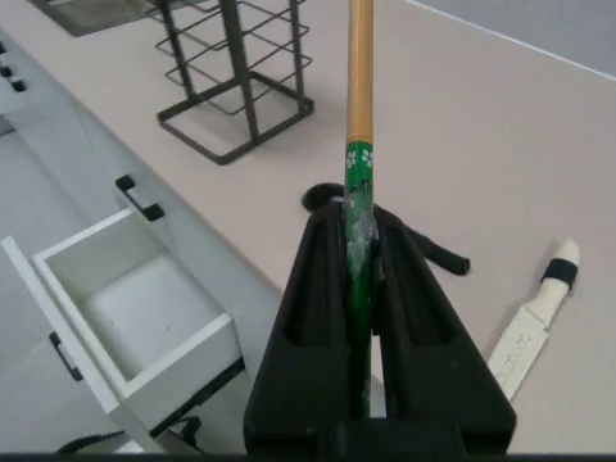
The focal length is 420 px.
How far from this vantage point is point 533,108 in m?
0.504

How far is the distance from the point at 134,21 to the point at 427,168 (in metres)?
0.496

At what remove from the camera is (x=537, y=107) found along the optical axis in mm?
507

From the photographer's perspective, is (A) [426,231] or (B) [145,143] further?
(B) [145,143]

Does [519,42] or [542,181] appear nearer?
[542,181]

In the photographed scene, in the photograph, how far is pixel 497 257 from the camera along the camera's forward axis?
0.355 metres

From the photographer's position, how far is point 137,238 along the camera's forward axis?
2.593ft

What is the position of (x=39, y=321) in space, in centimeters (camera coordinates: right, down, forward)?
(-73.3, 24.8, 115.9)

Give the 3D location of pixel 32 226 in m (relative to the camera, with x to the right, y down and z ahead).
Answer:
(-0.867, -0.014, 1.340)

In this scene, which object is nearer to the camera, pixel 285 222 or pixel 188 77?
pixel 285 222

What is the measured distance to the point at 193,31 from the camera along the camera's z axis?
2.002ft

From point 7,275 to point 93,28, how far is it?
95.9 centimetres

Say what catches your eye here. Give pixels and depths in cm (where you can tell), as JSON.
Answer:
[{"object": "dark wire rack", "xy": [231, 71]}, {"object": "black spoon", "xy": [449, 262], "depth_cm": 34.3}, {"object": "white knife", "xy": [530, 321], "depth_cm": 30.7}]

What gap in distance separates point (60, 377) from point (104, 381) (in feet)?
2.190

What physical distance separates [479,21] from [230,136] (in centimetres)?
51.0

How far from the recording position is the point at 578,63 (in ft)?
2.035

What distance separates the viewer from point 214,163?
42.5 centimetres

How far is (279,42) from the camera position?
1.896 feet
